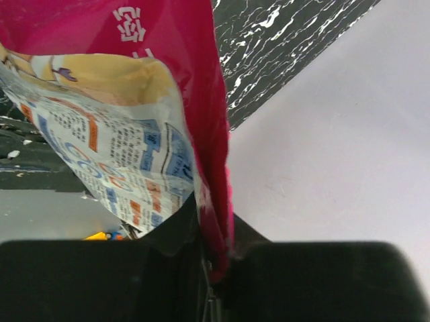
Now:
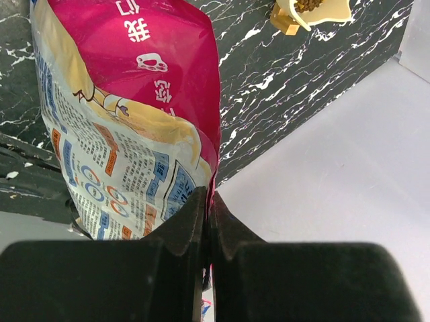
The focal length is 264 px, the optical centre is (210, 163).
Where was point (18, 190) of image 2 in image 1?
[23, 168]
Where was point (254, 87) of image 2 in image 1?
[258, 26]
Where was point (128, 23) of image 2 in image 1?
out of view
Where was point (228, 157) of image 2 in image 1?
[233, 106]
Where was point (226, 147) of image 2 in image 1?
[231, 97]
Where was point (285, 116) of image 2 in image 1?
[293, 55]
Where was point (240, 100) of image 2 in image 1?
[243, 43]
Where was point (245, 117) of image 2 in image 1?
[249, 61]
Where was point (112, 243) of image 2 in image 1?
on the gripper
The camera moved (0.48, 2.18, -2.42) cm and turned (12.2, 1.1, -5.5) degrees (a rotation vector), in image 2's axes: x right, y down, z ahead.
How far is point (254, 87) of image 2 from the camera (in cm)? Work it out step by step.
In image 1: (258, 26)
Lens distortion: small
Without the rotation = (258, 26) rotated by (-12.2, -1.1, 5.5) degrees = (259, 96)
Parallax in y = 96 - 87 = 9 px, too small to triangulate
Depth by eye ≈ 51.7 cm
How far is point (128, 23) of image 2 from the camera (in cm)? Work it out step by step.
In image 1: out of view, so can't triangulate
Depth by eye ≈ 20.7 cm
